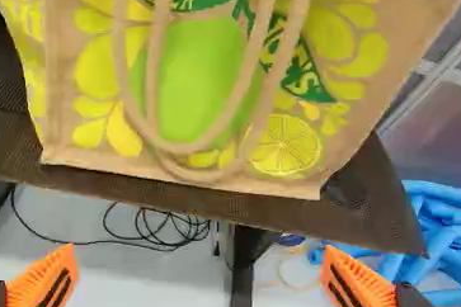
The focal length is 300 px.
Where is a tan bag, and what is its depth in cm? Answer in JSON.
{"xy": [208, 42], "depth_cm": 36.3}
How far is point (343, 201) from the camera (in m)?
0.511
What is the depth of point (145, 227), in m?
1.091
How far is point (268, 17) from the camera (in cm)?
31.5
